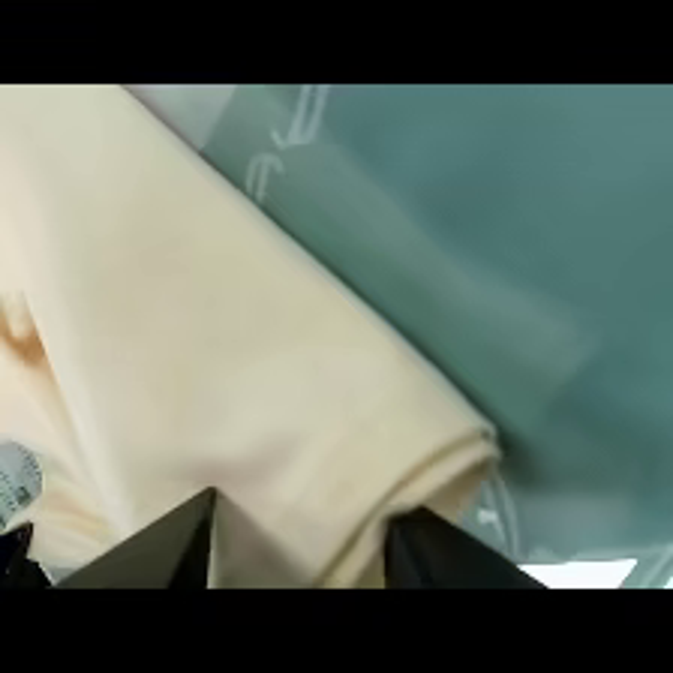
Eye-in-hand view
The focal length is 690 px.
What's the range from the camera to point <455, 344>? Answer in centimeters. about 17.1 cm
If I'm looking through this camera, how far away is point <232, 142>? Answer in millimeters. about 197 mm
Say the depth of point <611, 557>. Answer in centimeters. about 16.7 cm
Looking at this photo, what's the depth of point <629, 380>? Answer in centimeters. about 14.2 cm
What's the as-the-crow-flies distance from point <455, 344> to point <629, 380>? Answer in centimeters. about 4.2 cm
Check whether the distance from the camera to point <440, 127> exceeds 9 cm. yep
